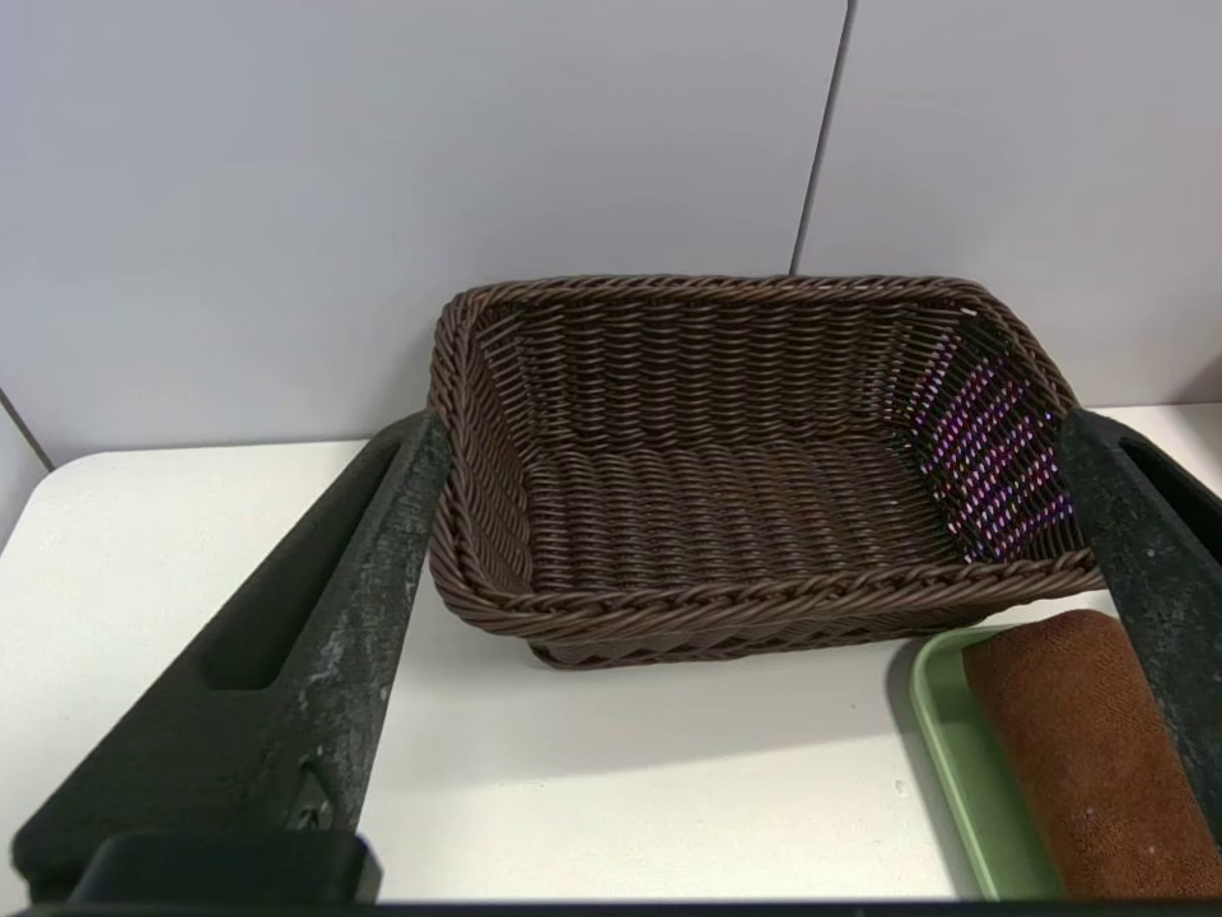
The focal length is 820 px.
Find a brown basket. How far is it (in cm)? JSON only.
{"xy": [758, 479], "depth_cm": 46.8}
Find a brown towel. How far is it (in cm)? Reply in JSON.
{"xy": [1058, 679], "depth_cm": 34.2}
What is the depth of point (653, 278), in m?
0.422
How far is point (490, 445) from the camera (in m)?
0.397
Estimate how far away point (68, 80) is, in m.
0.318
